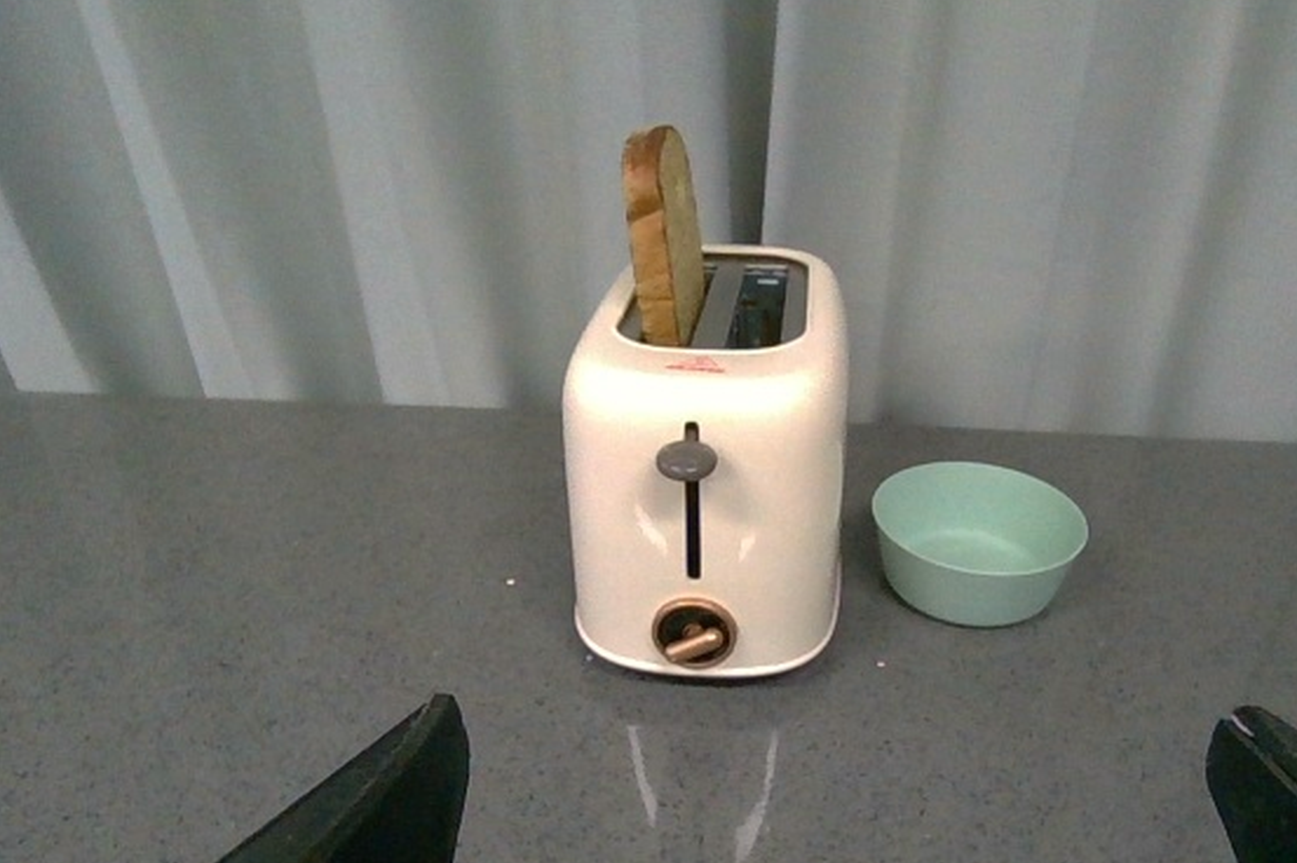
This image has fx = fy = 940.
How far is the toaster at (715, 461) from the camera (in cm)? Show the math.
Physical size ~ 12.3 cm
Edges: (566, 461), (843, 461)
Size in pixels = 843 - 566 = 277 px
Distance = focal length * physical size / size in pixels = 940 * 12.3 / 277 = 41.7 cm
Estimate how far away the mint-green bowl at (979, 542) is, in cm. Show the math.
Physical size ~ 11.3 cm
Edges: (880, 544), (1084, 544)
Size in pixels = 1084 - 880 = 204 px
Distance = focal length * physical size / size in pixels = 940 * 11.3 / 204 = 52.1 cm
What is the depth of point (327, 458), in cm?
68.0
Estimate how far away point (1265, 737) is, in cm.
9.2
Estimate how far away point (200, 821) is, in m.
0.39
